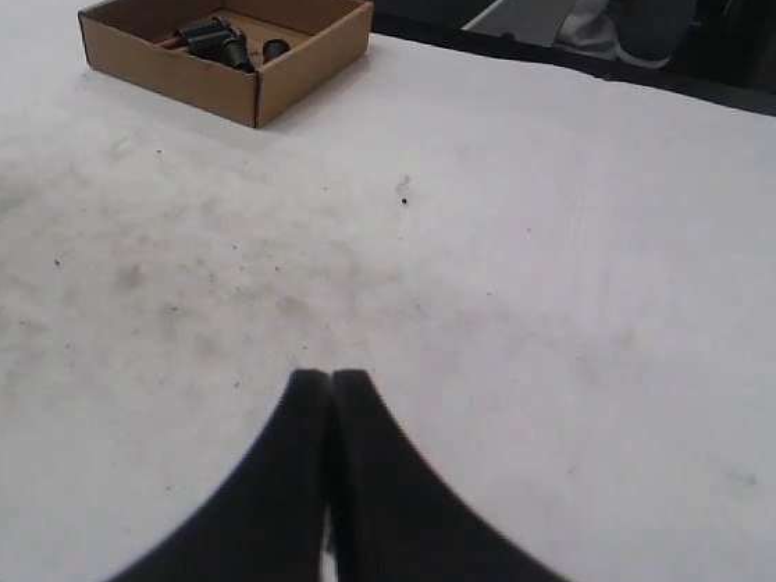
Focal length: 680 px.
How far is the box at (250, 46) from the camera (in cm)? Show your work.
Actual size ≈ 17.9 cm
Opposite edges: (92, 7), (339, 69)
Size in pixels = √((339 − 92)² + (69 − 7)²) = 255 px
Distance = focal length × actual size ÷ size in pixels = 680 × 17.9 ÷ 255 = 47.7 cm
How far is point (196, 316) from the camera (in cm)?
31.3
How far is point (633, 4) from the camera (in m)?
0.916
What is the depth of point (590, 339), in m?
0.319
